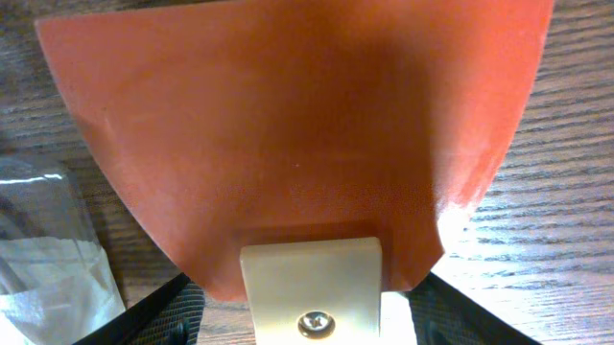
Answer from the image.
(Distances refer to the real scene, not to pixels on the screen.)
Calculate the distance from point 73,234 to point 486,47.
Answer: 4.6 inches.
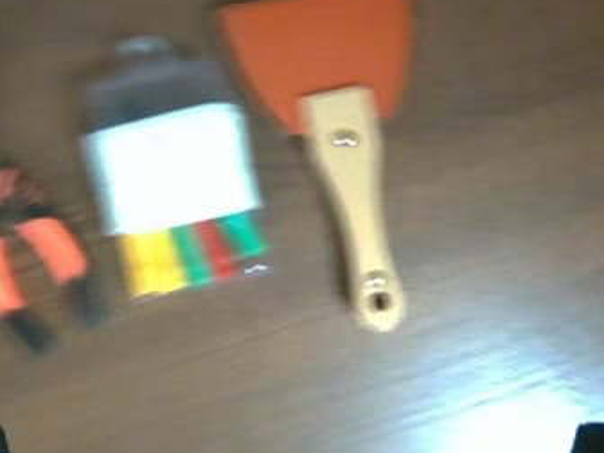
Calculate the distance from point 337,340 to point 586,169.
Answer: 6.9 inches.
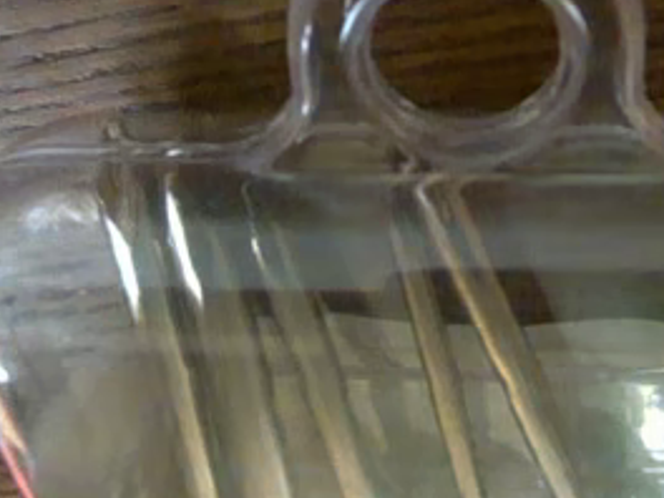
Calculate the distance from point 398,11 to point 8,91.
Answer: 1.3 inches.
